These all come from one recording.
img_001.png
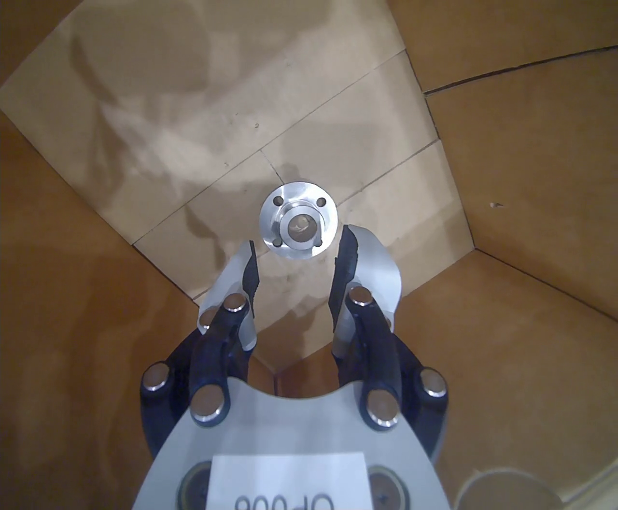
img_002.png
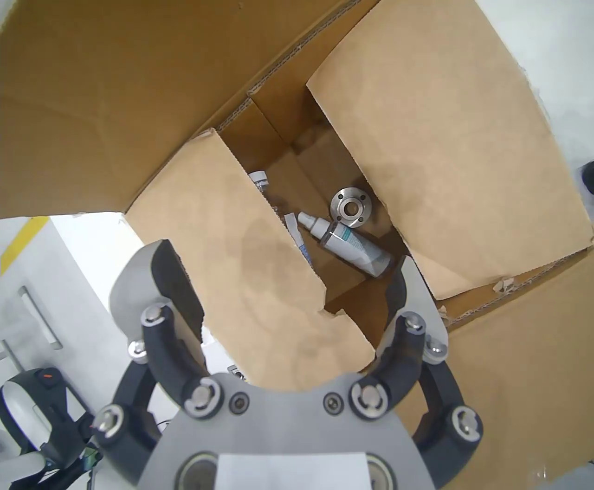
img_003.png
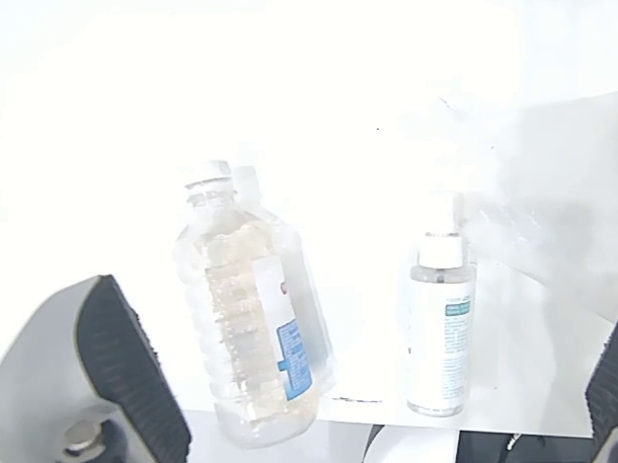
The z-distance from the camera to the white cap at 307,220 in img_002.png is 30 cm.
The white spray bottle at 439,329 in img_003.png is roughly 4 cm across.
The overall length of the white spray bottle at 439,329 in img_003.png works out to 13 cm.
